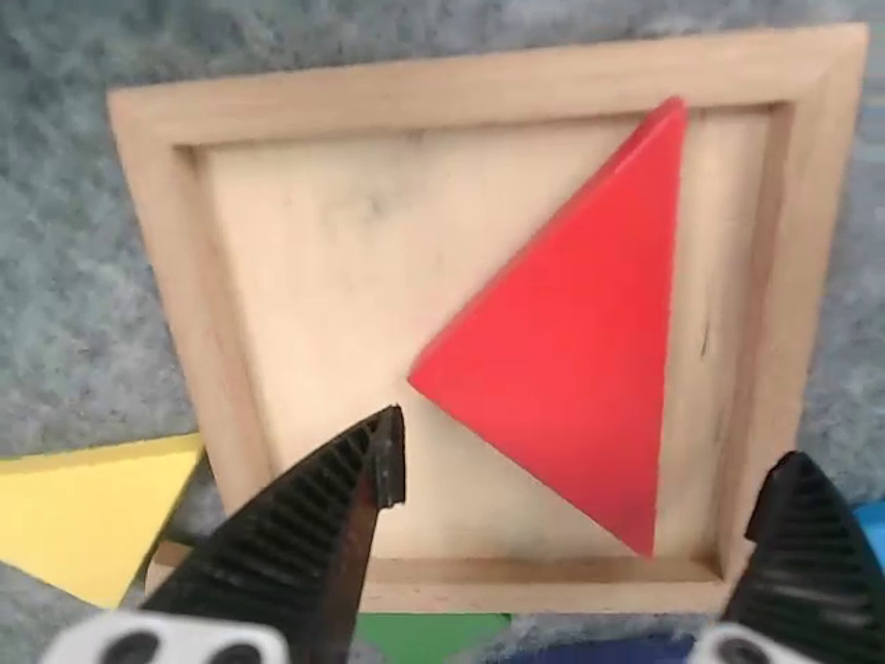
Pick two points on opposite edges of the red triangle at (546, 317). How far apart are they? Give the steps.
True size ≈ 4.4 cm
Edges: (459, 311), (670, 327)
Size in the image = sqrt((670 - 459)^2 + (327 - 311)^2) = 212 px
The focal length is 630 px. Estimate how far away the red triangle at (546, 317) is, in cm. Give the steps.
Distance = focal length * true size / size in the image = 630 * 4.4 / 212 = 13.1 cm
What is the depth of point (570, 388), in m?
0.138
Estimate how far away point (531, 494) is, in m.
0.163
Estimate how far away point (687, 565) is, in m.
0.168
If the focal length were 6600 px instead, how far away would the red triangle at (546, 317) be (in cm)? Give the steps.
Distance = focal length * true size / size in the image = 6600 * 4.4 / 212 = 137.0 cm
